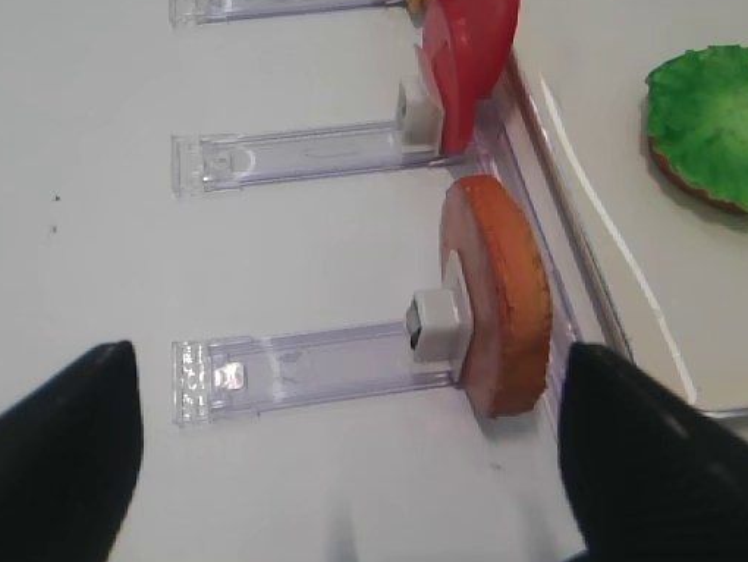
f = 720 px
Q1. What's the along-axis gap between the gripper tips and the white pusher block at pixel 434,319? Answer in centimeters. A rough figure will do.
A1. 15 centimeters

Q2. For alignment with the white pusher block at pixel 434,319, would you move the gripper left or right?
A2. right

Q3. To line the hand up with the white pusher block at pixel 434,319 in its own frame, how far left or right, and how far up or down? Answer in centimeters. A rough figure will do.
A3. 4 centimeters to the right; 8 centimeters down

